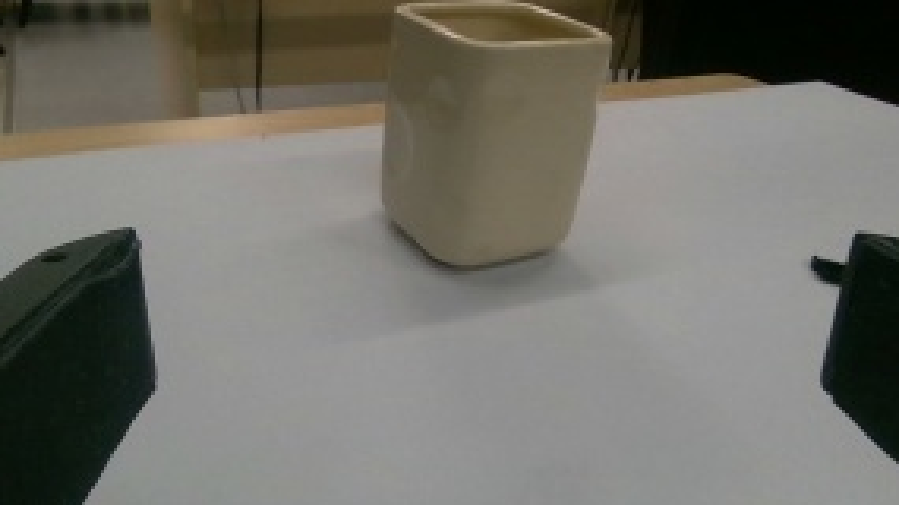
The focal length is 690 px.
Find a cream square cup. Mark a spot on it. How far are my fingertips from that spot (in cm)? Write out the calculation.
Where the fingertips would meet: pixel (478, 285), depth ≈ 11.2 cm
Cream square cup: pixel (496, 64), depth ≈ 26.9 cm
Forward = object depth - fingertip depth = 26.9 - 11.2 = 15.7 cm
Right of the fingertips ≈ 2.2 cm
Down from the fingertips ≈ -7.7 cm
Distance = √(forward² + right² + down²) = √(15.7² + 2.2² + (-7.7)²) = 17.6 cm
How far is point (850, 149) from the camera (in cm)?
52.9
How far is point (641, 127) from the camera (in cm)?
53.3
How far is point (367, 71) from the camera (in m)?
1.770
